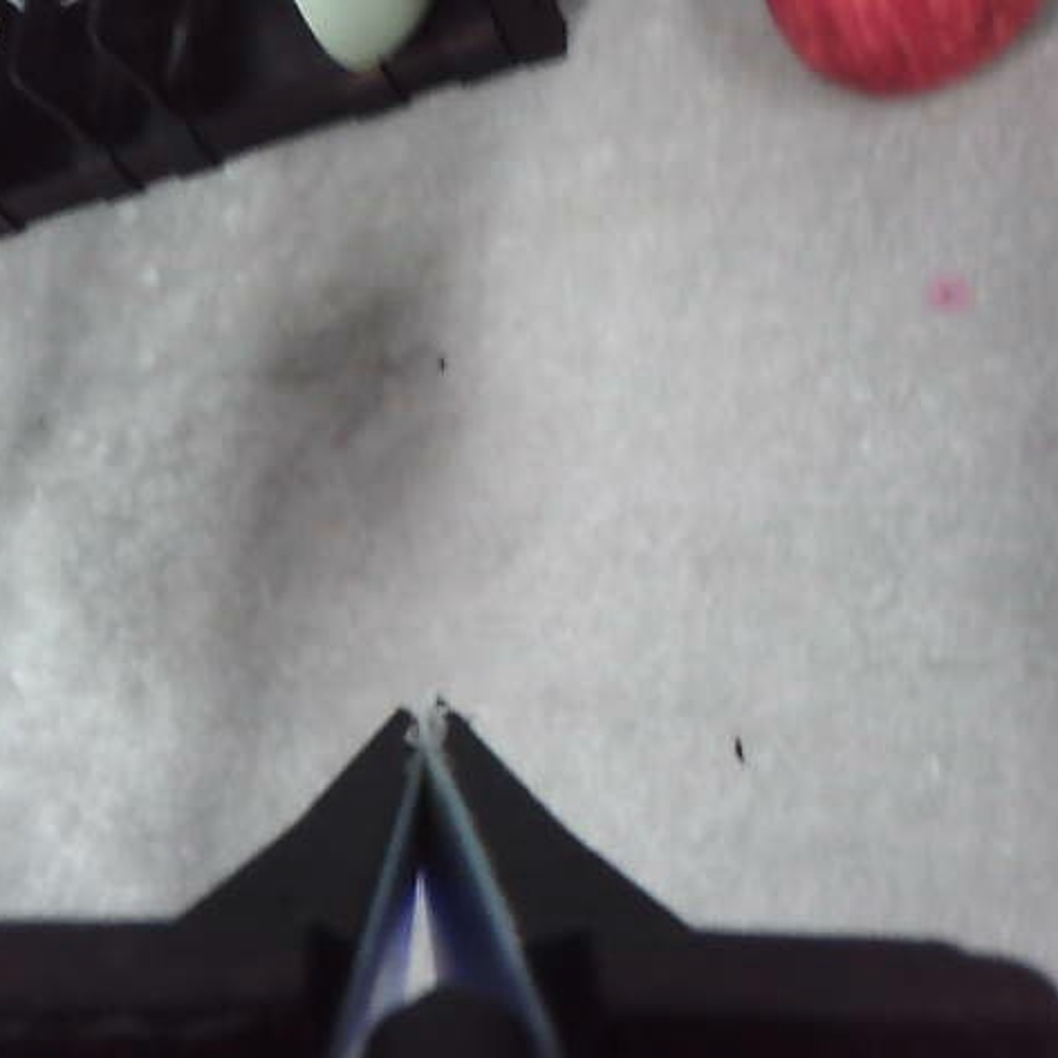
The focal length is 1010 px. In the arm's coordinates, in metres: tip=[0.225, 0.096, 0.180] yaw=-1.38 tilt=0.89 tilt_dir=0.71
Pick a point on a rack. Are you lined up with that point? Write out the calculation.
Rack: pixel (153, 101)
Where the gripper would land if lowered straight down: (787, 863)
Gap right in the image ≈ -0.212 m
Gap up in the image ≈ 0.307 m
Image right, in the arm's axes = (cos(yaw), sin(yaw)) = (cos(-1.38), sin(-1.38)) = (0.190, -0.982)
Image up, in the arm's axes = (-sin(yaw), cos(yaw)) = (0.982, 0.190)
Move = gap right × image right + gap up × image up = -0.212 × (0.190, -0.982) + 0.307 × (0.982, 0.190) = (0.261, 0.267) m
Goal = tip + move = (0.225, 0.096) + (0.261, 0.267) = (0.486, 0.363) m
Distance to move = √(0.261² + 0.267²) = 0.373 m
Lined up (within 0.02 m)? 0.373 ≥ 0.02, so no
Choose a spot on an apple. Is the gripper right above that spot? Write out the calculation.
Apple: pixel (902, 34)
Where the gripper would land if lowered straight down: (787, 863)
Gap right in the image ≈ 0.063 m
Gap up in the image ≈ 0.196 m
Image right, in the arm's axes = (cos(yaw), sin(yaw)) = (cos(-1.38), sin(-1.38)) = (0.190, -0.982)
Image up, in the arm's axes = (-sin(yaw), cos(yaw)) = (0.982, 0.190)
Move = gap right × image right + gap up × image up = 0.063 × (0.190, -0.982) + 0.196 × (0.982, 0.190) = (0.204, -0.025) m
Goal = tip + move = (0.225, 0.096) + (0.204, -0.025) = (0.429, 0.071) m
Distance to move = √(0.204² + (-0.025)²) = 0.206 m
Lined up (within 0.02 m)? 0.206 ≥ 0.02, so no
